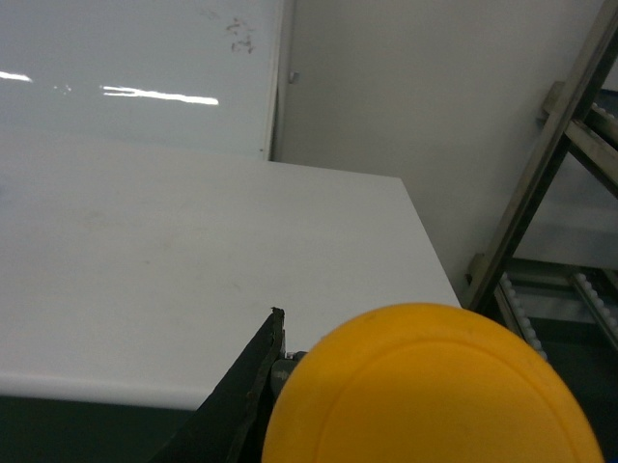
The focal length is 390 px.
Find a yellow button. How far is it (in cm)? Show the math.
Position in the image: (426, 383)
Edges: (287, 383), (563, 383)
Span in the image = 563 − 287 = 276 px
Actual span ≈ 4.9 cm
Depth = focal length × actual span / span in the image = 390 × 4.9 / 276 = 6.9 cm
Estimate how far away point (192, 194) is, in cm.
56.9
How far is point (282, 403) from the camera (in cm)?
6.6
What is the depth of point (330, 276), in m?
0.459
